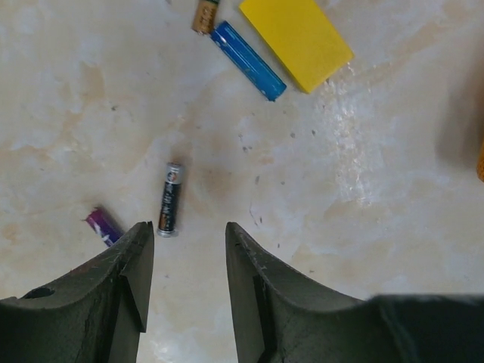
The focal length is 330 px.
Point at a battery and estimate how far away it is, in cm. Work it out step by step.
Pixel: (175, 174)
Edges: (165, 237), (177, 163)
Size in pixels = √((177 − 165)² + (237 − 163)²) = 75 px
Actual size ≈ 4.2 cm
Depth = focal length × actual size ÷ size in pixels = 330 × 4.2 ÷ 75 = 18.5 cm
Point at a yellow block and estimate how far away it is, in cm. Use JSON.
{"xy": [290, 22], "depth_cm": 14.0}
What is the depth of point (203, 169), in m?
0.178
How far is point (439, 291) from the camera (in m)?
0.180
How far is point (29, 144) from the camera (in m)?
0.188
